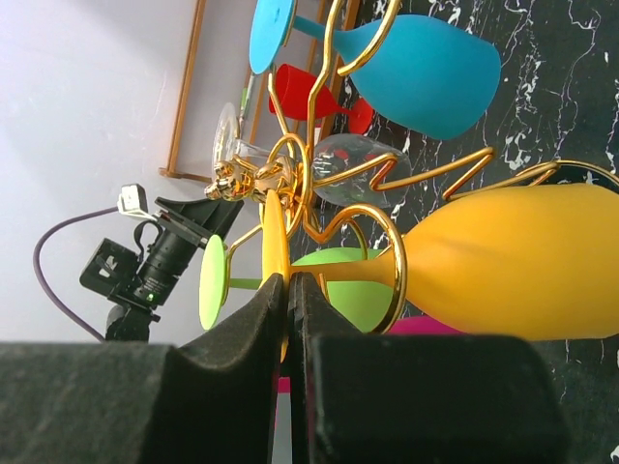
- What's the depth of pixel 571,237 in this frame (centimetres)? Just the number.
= 16.5
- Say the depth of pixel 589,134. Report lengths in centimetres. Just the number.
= 35.1
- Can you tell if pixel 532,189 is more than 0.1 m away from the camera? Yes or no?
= yes
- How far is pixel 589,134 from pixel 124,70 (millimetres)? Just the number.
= 793
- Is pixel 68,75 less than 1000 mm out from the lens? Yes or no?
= yes
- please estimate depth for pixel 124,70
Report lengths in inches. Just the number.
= 29.9
